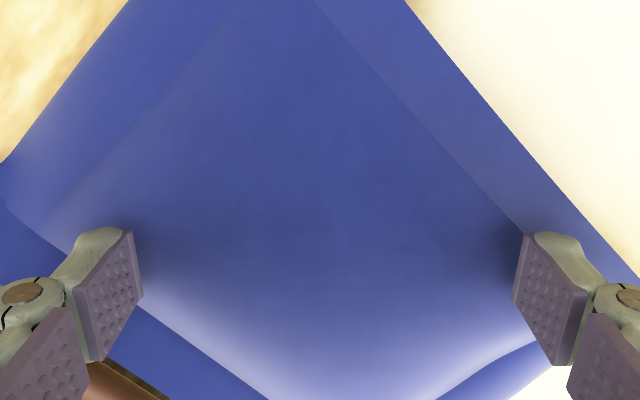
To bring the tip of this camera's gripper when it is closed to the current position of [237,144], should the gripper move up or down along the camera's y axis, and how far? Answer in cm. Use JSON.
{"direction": "up", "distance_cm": 3.2}

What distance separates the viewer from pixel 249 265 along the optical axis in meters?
0.139

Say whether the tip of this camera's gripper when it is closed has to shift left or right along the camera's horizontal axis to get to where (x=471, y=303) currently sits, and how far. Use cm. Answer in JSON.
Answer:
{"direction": "right", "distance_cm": 4.3}

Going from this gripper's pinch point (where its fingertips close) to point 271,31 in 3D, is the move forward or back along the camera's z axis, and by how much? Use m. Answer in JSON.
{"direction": "back", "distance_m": 0.020}

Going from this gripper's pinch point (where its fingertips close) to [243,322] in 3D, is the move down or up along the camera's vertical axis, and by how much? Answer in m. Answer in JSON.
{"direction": "down", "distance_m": 0.020}

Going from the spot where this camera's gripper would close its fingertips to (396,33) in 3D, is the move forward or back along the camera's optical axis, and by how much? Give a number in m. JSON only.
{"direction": "back", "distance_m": 0.023}

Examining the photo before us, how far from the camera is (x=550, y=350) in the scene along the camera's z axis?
11.8 centimetres

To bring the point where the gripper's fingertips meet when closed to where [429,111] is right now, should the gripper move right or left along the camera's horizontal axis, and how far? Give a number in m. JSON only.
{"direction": "right", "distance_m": 0.026}

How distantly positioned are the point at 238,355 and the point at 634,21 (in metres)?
0.148

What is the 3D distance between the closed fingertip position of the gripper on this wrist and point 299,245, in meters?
0.010

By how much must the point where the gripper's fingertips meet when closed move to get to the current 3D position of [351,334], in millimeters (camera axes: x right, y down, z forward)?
(8, 23, 10)

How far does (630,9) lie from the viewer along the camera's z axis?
0.409ft

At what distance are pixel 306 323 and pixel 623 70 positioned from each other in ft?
0.370

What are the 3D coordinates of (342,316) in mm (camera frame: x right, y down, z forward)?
(7, 35, 146)

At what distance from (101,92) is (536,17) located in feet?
0.375

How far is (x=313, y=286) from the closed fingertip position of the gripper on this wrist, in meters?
0.009

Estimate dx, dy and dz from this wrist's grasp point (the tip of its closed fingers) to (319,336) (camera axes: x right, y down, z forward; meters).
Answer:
(-0.002, 0.024, 0.011)

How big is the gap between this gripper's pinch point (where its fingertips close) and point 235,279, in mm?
27

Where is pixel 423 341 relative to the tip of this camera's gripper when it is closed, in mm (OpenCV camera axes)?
(30, 26, 13)

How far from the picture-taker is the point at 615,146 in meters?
0.141
